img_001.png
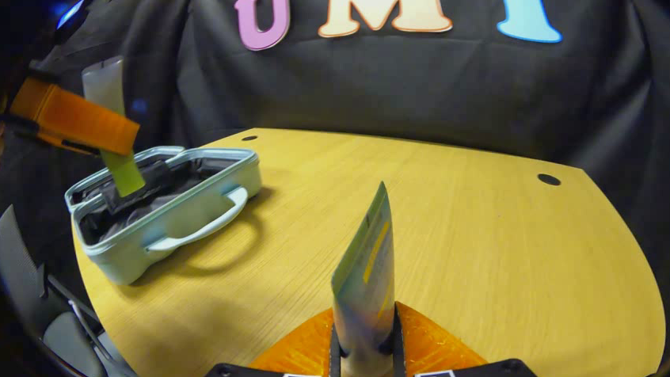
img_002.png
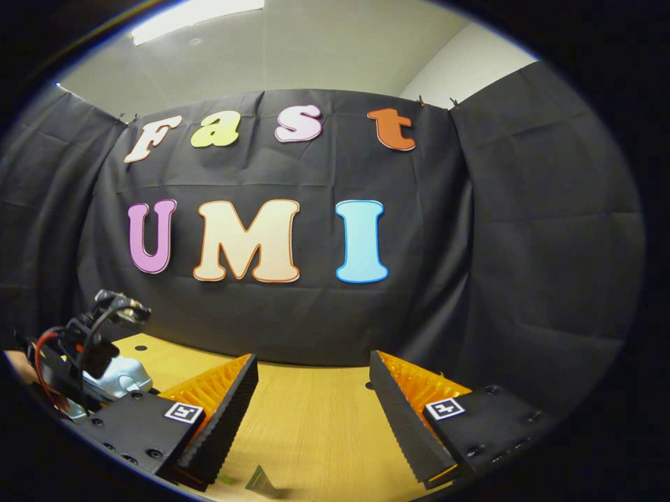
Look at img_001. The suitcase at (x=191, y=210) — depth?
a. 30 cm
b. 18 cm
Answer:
a
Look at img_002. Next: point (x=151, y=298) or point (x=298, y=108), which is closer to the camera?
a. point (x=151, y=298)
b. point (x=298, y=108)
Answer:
a
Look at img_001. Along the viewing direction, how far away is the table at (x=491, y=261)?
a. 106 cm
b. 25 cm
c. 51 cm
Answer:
b
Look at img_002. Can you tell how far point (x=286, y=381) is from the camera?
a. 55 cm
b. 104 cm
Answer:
a
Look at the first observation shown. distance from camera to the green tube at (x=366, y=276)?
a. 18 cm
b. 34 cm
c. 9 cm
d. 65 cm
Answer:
c
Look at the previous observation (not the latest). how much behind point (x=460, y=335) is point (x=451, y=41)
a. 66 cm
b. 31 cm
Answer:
b
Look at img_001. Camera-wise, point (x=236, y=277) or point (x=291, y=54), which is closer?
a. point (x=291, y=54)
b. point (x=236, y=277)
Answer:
b
